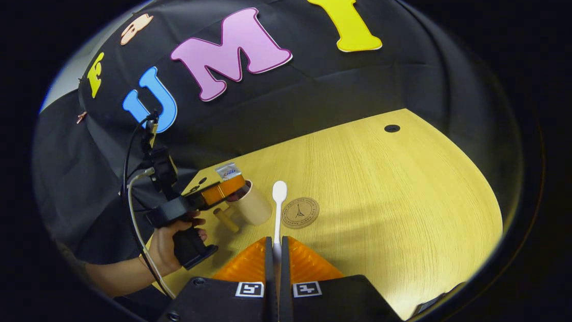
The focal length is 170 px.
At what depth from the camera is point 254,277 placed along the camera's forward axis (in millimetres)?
75

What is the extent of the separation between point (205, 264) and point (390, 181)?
485 mm

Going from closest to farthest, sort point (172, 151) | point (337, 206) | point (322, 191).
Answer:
point (337, 206) → point (322, 191) → point (172, 151)

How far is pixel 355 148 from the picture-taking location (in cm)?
44.6

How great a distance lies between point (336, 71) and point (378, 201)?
1.454 feet

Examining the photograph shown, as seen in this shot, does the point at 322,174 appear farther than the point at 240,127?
No

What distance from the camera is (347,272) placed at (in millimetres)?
186

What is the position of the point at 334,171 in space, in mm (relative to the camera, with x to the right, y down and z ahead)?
(124, 30, 407)

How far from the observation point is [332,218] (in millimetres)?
294

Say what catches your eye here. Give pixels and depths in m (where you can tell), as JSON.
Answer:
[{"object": "cup", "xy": [255, 209], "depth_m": 0.336}, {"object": "white spoon", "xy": [278, 209]}, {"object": "coaster", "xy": [300, 212], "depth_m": 0.340}]

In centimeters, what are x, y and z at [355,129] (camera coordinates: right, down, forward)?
(24.3, -12.3, 52.5)

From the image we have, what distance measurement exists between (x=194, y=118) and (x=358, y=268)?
71.6 cm

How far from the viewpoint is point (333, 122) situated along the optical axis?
1.934 ft

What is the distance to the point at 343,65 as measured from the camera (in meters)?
0.420

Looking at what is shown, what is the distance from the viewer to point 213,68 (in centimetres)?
42.3

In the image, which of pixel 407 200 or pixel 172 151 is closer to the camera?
pixel 407 200

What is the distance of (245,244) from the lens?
0.317 m

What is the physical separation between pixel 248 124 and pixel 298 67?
30.1 cm
